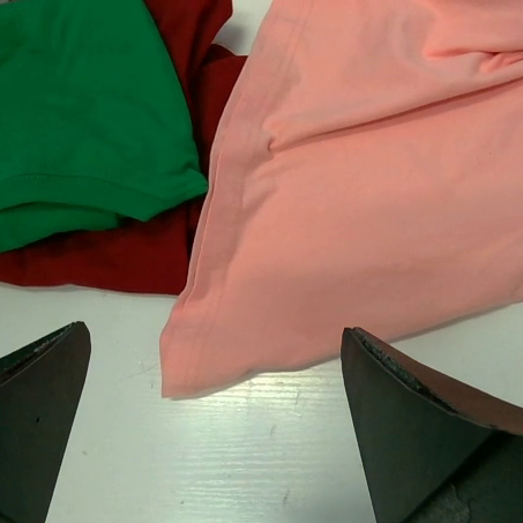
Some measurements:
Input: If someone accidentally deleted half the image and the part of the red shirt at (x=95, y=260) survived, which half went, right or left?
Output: right
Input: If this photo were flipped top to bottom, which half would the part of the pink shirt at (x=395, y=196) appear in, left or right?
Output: right
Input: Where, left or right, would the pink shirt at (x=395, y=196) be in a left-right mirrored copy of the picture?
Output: left
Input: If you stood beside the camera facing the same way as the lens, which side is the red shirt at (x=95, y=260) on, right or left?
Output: left
